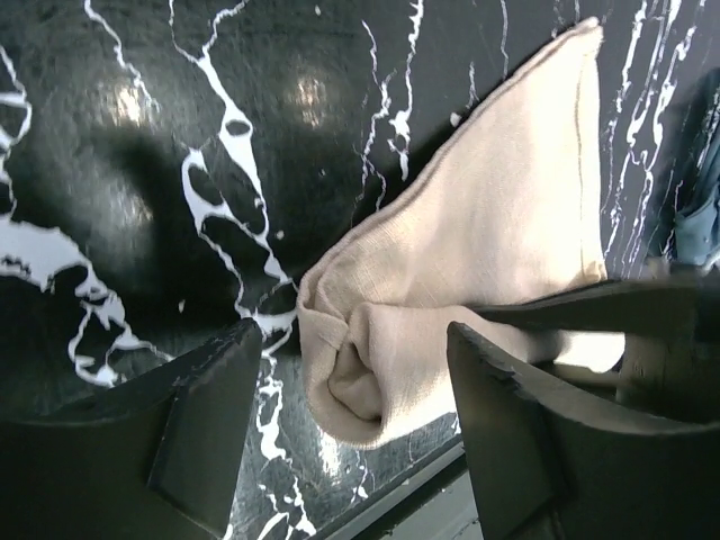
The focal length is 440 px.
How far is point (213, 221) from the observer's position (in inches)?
5.30

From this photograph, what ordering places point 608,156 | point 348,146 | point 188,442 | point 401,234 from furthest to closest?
point 608,156, point 401,234, point 348,146, point 188,442

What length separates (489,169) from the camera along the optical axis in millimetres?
206

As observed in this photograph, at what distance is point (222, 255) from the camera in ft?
0.460

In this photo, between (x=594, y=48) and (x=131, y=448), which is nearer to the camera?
(x=131, y=448)

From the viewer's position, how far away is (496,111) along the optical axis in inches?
7.71

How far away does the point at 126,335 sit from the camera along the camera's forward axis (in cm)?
12.9

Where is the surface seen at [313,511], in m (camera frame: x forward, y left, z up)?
(0.216, 0.024, -0.118)

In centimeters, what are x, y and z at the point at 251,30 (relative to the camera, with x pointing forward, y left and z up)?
(12.3, 3.1, 6.9)

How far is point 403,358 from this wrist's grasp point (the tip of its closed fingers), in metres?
0.027

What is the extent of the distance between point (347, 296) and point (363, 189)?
0.041 m

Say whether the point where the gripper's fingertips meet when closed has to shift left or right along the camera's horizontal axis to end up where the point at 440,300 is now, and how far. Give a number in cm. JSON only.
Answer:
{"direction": "right", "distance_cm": 3.9}

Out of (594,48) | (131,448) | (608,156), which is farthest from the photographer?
(608,156)

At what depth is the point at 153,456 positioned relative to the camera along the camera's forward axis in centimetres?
7.0

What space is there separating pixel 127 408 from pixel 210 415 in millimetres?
27

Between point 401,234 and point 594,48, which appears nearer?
point 401,234

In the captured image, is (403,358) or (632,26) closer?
(403,358)

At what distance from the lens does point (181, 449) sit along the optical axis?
0.081 metres

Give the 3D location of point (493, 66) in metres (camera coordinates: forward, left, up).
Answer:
(0.190, -0.057, 0.090)

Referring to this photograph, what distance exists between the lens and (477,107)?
0.191m

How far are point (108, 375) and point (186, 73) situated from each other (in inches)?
3.53

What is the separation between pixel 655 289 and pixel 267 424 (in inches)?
5.91

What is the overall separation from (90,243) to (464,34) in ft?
0.504

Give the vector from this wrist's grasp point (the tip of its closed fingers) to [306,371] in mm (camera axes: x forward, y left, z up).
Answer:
(14, 19, -17)

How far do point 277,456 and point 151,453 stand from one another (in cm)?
12.8

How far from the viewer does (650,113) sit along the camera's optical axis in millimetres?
308

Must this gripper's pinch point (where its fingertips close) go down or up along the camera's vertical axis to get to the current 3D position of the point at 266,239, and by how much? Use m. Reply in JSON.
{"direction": "up", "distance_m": 0.031}
